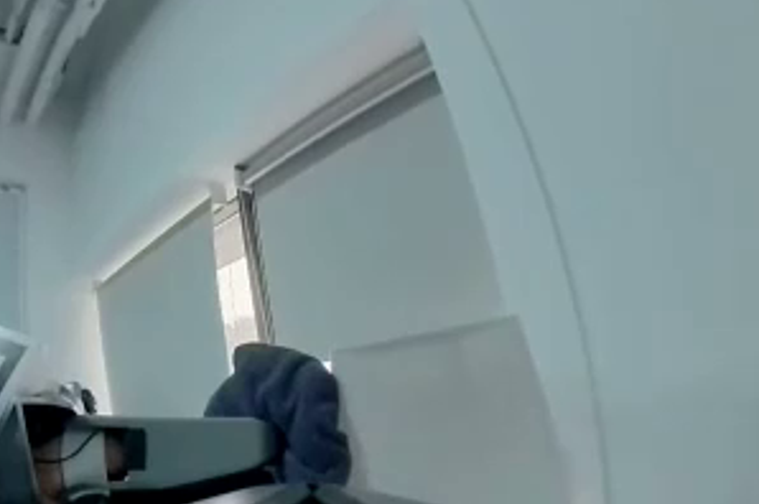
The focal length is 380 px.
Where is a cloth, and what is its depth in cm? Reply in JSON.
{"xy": [283, 400], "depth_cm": 20.4}
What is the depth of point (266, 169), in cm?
111.6
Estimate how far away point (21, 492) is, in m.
0.13
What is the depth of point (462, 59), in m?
0.57
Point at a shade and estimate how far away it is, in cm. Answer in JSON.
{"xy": [383, 225], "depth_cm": 87.6}
